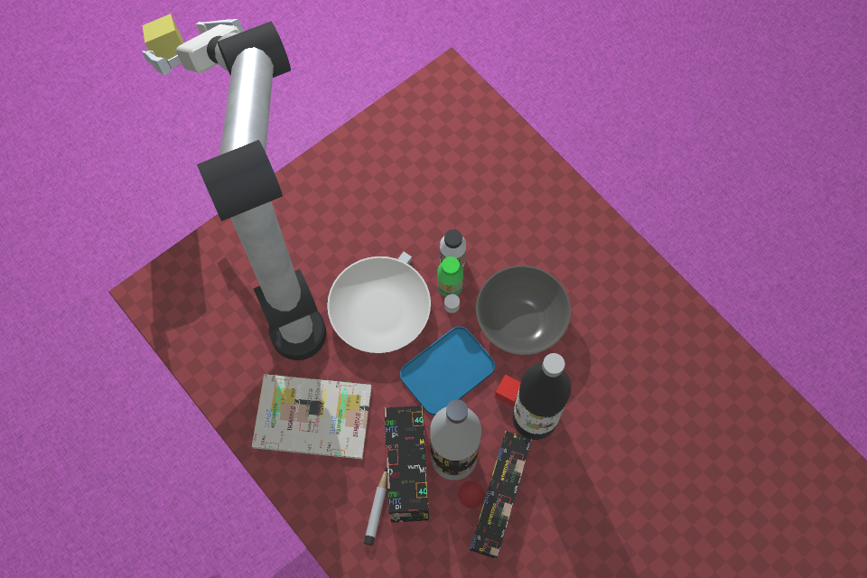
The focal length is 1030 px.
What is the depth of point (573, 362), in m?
1.754
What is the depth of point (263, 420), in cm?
170.8
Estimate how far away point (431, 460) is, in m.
1.687
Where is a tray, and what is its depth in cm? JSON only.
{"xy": [447, 369], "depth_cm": 174.7}
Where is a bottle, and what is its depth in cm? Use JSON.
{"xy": [542, 397], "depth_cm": 151.2}
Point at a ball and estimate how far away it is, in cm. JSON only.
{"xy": [470, 494], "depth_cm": 162.9}
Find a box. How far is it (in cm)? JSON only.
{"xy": [405, 464], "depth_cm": 159.3}
